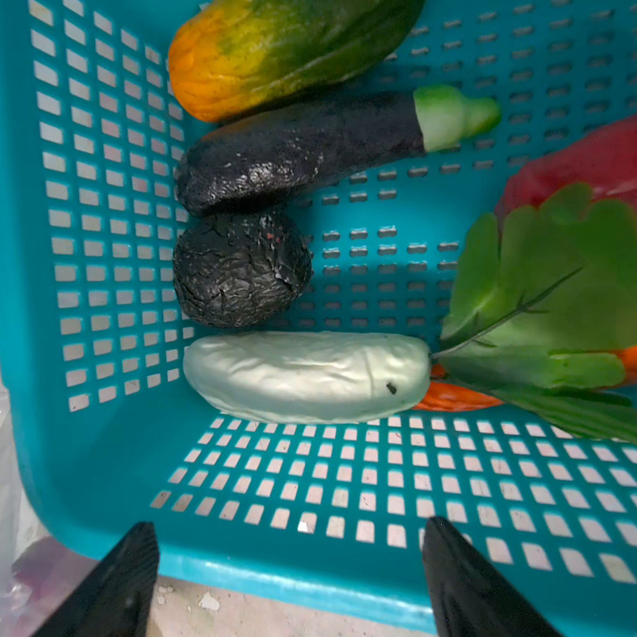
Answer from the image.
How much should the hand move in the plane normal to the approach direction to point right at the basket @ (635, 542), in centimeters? Right: 11.4 cm, then down: 2.1 cm
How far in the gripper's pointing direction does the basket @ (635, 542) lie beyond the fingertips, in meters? 0.012 m
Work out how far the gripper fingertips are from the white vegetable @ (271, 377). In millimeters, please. 80 mm
